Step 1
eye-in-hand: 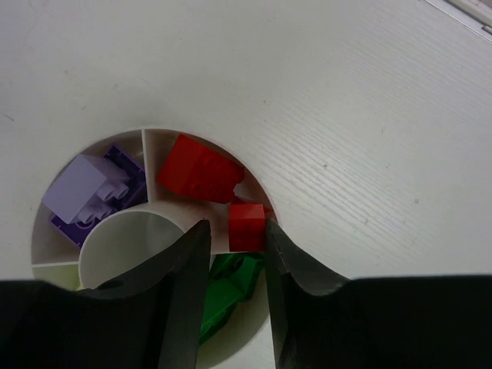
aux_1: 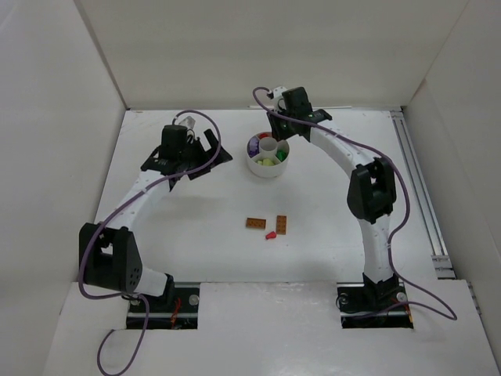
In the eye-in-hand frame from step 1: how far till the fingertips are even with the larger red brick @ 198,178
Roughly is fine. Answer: 4 cm or so.
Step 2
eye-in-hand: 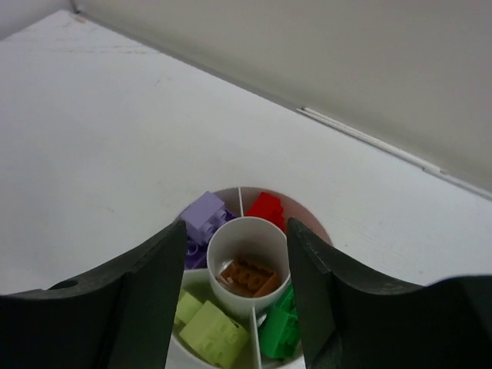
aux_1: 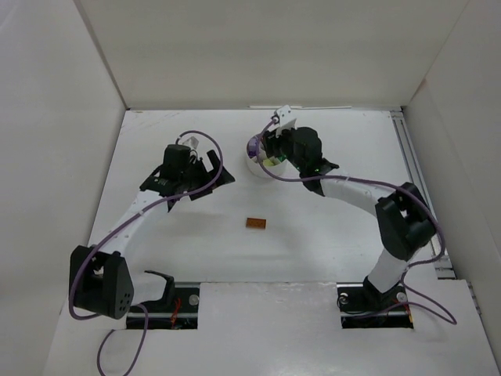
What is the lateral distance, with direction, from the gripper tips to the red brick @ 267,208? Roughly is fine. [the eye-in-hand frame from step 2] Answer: I'd say 2 cm to the right.
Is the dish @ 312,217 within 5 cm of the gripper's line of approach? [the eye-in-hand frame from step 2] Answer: No.
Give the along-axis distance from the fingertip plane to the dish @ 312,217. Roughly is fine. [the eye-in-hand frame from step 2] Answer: About 7 cm along the axis.
